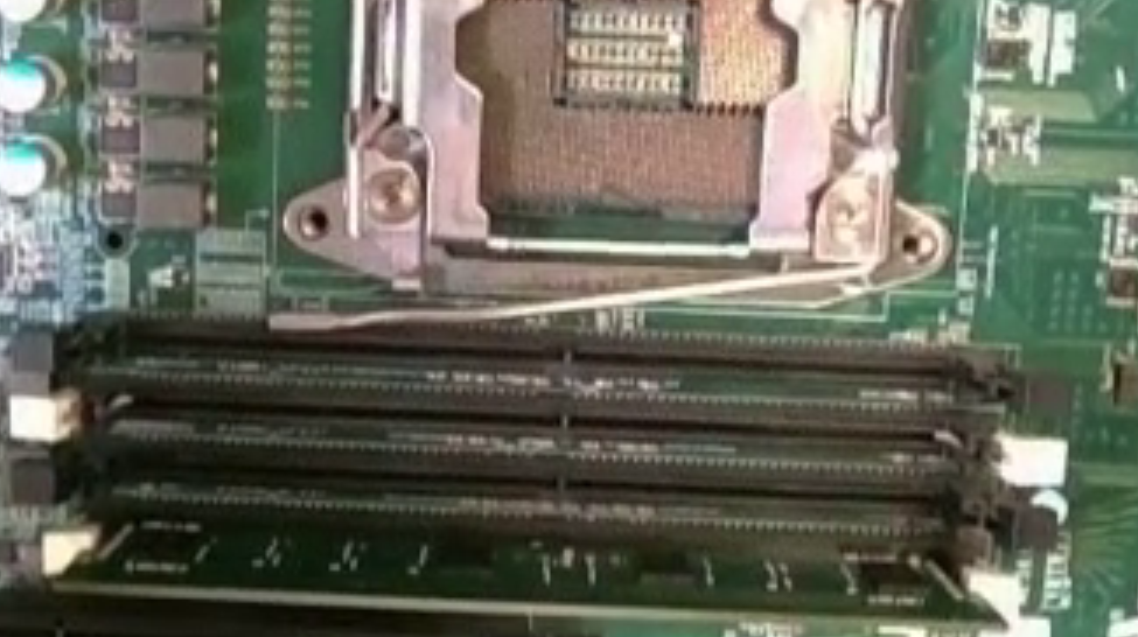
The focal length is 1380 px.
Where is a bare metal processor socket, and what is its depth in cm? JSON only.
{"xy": [604, 54], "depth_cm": 21.1}
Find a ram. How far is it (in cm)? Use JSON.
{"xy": [530, 551], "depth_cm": 21.5}
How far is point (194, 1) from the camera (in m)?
0.208
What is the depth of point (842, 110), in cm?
20.6
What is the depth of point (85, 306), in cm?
22.2
